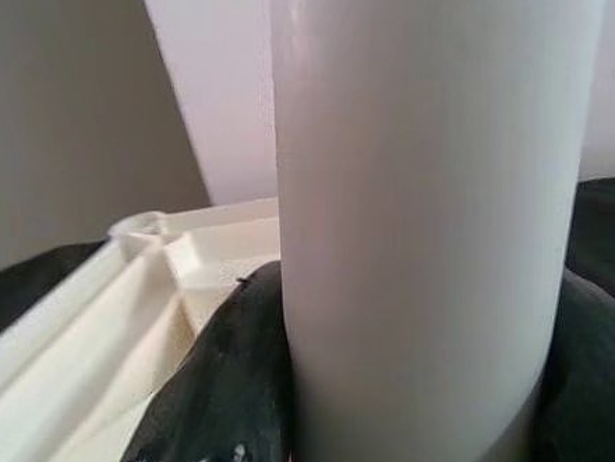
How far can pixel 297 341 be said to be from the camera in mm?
68

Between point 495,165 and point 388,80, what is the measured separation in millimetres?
14

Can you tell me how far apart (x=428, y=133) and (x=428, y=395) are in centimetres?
2.8

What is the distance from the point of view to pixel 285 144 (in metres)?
0.066

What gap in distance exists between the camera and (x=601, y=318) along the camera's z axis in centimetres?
6.4

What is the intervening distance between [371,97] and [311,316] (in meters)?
0.026

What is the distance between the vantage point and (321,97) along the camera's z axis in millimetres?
59

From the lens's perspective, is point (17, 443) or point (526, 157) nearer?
point (526, 157)

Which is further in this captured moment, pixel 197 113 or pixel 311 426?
pixel 197 113

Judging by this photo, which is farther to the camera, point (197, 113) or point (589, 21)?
point (197, 113)

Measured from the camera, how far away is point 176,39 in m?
0.556

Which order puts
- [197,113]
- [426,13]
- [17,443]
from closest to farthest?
[426,13] < [17,443] < [197,113]

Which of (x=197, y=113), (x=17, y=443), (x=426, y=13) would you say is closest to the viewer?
(x=426, y=13)

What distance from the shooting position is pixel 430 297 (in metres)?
0.057

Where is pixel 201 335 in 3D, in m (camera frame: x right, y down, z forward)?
(-0.013, 0.013, 0.073)

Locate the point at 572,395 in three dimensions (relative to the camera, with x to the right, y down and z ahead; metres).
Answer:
(0.029, 0.018, 0.060)

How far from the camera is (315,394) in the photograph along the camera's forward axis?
0.067 m

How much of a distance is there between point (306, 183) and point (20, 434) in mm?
309

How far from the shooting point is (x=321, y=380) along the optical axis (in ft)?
0.216

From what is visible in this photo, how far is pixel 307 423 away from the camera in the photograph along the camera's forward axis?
0.230 ft

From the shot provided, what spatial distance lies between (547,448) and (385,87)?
0.147 ft

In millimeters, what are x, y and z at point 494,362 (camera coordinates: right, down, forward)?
(20, 14, 60)
